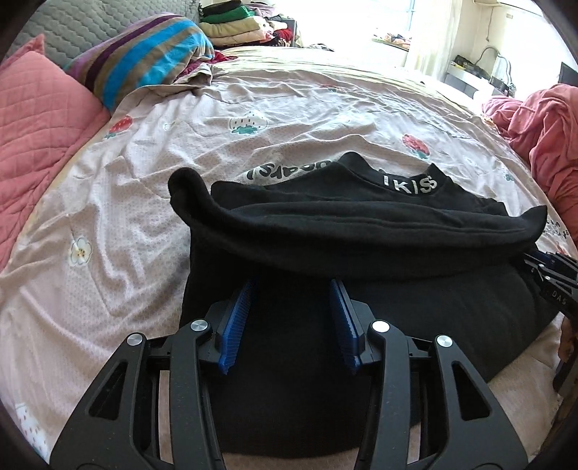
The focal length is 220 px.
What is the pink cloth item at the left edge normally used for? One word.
Bedding
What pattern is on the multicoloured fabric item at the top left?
stripes
How do pixel (304, 371) and pixel (460, 250) compare, which is closer to the camera?
pixel (304, 371)
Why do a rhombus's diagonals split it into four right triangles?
Because the diagonals of a rhombus cross at right angles.
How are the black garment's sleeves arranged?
folded across the front
Let me know the depth of the bed sheet at (126, 202). Use millimetres.
193 mm
